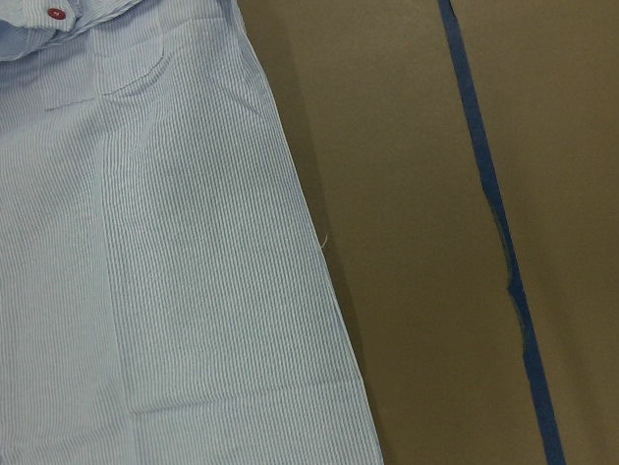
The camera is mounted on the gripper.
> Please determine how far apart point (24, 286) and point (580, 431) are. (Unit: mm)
396 millimeters
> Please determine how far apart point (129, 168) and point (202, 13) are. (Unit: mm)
131 millimeters
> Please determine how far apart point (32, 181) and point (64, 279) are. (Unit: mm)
85 millimeters
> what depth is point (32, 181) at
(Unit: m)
0.36 meters
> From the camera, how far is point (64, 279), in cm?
34 centimeters
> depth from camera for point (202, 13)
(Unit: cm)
35 centimeters
